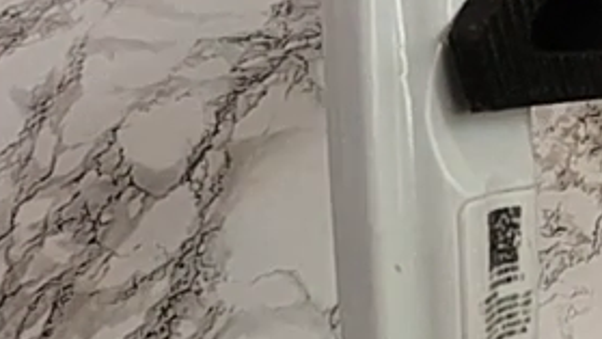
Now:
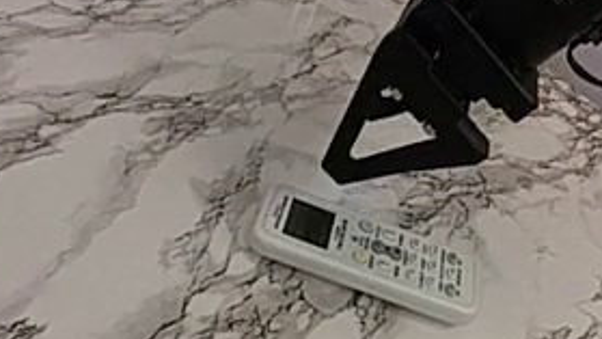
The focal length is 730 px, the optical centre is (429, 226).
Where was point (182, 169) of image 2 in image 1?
[2, 83]
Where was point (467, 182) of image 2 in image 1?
[305, 35]
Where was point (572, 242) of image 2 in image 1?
hidden
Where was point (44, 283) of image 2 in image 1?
out of view
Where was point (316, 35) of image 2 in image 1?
out of view
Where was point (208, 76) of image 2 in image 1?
out of view
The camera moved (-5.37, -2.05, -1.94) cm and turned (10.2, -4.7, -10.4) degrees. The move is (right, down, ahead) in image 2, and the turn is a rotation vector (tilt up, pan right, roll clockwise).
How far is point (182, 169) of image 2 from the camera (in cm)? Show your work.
In image 1: (2, 83)
Lens distortion: too large to triangulate
Estimated depth ≈ 40.8 cm
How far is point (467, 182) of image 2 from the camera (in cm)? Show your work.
In image 1: (305, 35)
Lens distortion: too large to triangulate
Estimated depth ≈ 51.9 cm
